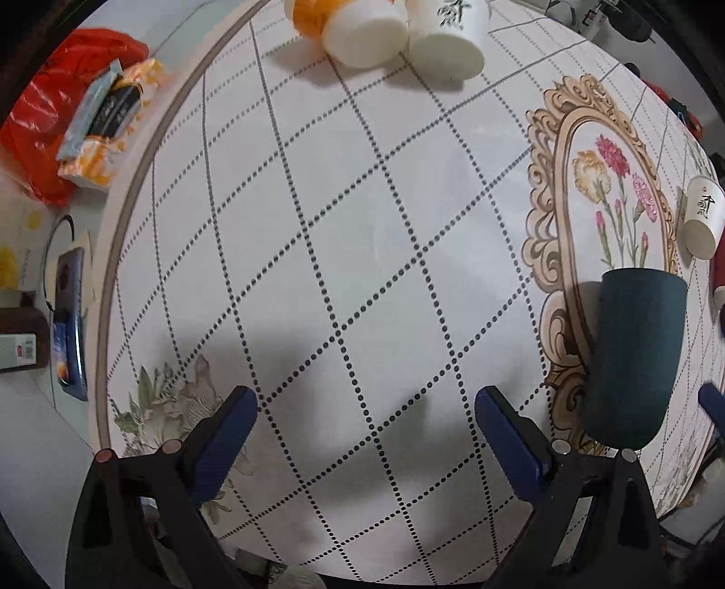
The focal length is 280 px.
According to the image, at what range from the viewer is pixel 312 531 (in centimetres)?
23.6

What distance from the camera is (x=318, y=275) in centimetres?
24.4

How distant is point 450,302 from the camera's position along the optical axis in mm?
239

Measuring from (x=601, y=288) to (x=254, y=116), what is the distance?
44.7 centimetres

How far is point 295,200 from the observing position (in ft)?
0.81

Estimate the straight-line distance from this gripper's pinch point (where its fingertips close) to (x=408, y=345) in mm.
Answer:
115

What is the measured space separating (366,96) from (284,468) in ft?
1.34

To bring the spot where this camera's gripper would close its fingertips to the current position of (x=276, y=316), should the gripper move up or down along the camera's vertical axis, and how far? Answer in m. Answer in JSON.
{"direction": "up", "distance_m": 0.025}

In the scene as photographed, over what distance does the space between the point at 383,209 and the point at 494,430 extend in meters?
0.20

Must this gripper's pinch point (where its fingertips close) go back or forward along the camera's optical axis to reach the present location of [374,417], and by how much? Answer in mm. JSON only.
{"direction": "forward", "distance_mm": 108}

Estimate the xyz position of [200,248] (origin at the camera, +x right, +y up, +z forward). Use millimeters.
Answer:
(-171, 61, 250)

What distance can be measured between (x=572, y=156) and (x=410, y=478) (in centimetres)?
41.3

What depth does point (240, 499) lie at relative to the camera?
0.790 feet

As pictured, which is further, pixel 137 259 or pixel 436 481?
pixel 137 259

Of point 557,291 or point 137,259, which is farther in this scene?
point 137,259

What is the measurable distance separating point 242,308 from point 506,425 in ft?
0.78

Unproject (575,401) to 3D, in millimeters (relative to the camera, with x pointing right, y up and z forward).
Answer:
(232, -104, 228)

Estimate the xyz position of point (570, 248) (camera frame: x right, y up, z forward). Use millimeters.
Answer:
(220, 62, 233)

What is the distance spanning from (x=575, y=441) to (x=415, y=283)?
0.27 meters

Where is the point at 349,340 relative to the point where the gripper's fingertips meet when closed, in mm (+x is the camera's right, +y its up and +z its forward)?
(-13, 5, 111)

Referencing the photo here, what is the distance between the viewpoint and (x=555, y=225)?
0.23 m

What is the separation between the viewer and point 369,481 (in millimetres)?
236

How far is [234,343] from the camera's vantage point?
246 mm

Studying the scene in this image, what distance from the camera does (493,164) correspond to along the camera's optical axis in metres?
0.24
